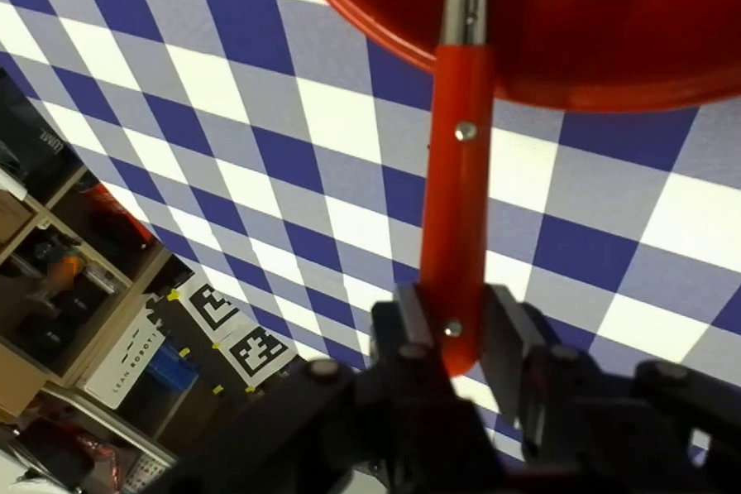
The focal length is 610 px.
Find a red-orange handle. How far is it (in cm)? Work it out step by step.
Location: (464, 71)
Endpoints: (424, 208), (486, 211)
Size in pixels = √((486 - 424)² + (211 - 208)²) = 62 px
Actual size ≈ 1.6 cm
Distance from the camera = focal length × actual size / size in pixels = 610 × 1.6 / 62 = 15.7 cm
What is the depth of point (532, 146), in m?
0.25
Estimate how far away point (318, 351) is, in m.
0.60
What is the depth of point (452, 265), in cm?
16.1
